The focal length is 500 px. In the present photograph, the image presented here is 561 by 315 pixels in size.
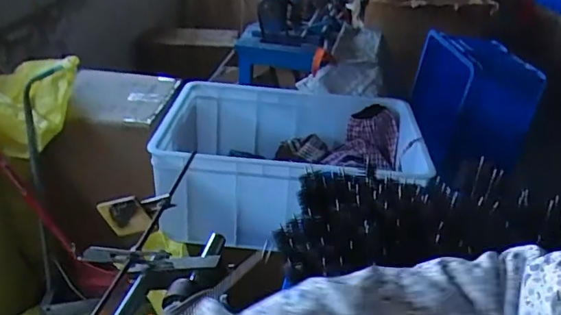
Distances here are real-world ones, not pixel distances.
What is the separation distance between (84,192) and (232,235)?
0.449 metres

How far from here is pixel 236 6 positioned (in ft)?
8.797

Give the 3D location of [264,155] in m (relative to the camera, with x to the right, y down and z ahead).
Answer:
(-0.046, -0.007, 1.416)

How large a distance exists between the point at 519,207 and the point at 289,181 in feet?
1.451

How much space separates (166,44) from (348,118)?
1.342 m

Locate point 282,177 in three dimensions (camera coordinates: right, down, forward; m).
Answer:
(0.005, 0.040, 1.023)

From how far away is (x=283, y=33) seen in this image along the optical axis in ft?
4.610

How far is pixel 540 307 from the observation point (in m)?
0.267

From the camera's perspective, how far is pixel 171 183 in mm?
1060

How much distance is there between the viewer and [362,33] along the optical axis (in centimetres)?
153.8

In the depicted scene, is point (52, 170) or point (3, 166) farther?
point (52, 170)

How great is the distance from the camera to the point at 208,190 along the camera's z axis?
1068mm

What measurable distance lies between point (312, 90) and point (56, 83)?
2.064 feet

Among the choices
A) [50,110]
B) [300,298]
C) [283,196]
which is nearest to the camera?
[300,298]

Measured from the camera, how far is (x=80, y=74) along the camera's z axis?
4.270 ft

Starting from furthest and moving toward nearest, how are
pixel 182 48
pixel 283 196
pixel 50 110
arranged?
pixel 182 48, pixel 50 110, pixel 283 196

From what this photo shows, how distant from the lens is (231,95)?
1.305 metres

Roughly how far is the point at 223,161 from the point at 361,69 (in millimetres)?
546

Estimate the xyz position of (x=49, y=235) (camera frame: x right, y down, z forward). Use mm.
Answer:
(-542, 185, 1175)

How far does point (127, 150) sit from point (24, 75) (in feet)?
1.109

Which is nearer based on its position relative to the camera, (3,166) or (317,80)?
(3,166)

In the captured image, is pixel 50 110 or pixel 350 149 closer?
pixel 50 110

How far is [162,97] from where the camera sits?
4.050 ft
